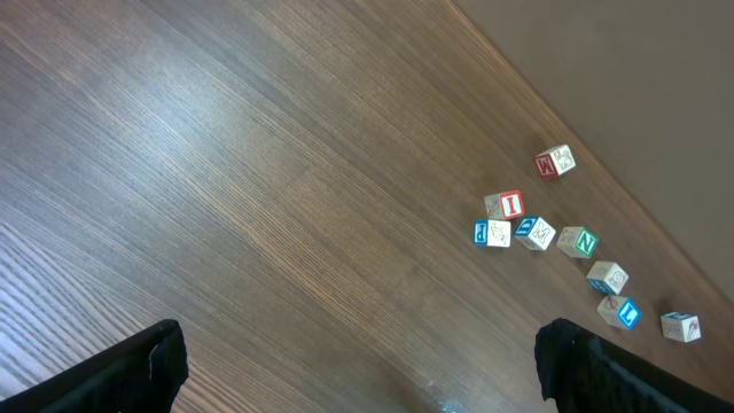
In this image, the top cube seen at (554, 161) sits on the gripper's right.
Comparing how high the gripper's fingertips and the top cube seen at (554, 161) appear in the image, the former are lower.
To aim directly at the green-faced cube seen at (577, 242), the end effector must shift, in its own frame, down.
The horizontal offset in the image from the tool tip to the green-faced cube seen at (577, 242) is 259 mm right.
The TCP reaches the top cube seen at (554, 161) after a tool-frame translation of 230 mm right, 78 mm down and 368 mm forward.
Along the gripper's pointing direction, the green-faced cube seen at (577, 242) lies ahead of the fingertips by 325 mm.
